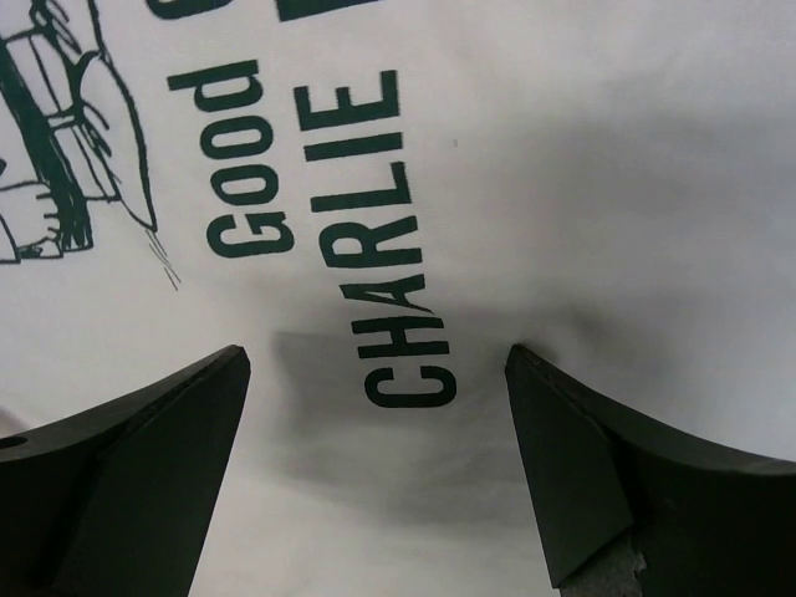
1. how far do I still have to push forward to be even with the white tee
About 3.3 cm
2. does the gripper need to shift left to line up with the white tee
Yes
